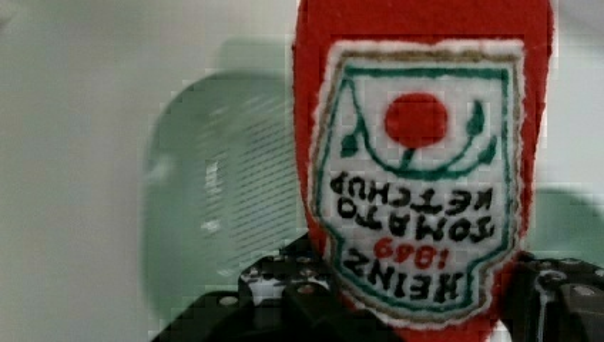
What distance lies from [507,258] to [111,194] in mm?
349

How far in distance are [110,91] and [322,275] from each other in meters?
0.34

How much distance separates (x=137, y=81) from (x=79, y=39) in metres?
0.07

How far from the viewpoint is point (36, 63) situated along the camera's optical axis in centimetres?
39.8

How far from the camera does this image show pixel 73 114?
15.56 inches

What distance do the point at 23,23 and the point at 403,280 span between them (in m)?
0.43

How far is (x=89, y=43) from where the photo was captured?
0.40 metres

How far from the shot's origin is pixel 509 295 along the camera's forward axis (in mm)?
132

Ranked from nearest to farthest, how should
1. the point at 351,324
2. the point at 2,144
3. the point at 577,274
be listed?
the point at 351,324, the point at 577,274, the point at 2,144

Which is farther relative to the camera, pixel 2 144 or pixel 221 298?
pixel 2 144

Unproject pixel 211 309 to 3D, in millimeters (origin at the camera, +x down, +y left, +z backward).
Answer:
(33, 22, -101)

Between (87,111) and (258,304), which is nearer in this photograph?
(258,304)

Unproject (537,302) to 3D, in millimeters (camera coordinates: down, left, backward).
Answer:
(36, -61, -117)

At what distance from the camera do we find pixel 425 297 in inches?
4.76

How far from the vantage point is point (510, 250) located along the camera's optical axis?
0.393ft

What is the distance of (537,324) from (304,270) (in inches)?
2.53

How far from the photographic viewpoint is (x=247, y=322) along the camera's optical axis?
101mm

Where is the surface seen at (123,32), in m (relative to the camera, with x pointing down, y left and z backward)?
(-0.121, 0.167, -0.398)

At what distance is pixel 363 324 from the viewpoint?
86mm

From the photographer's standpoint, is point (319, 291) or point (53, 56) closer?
point (319, 291)

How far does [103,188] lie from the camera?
0.39 meters

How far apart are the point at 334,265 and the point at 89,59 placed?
36.5cm

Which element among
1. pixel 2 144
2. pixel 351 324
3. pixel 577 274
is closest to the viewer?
pixel 351 324
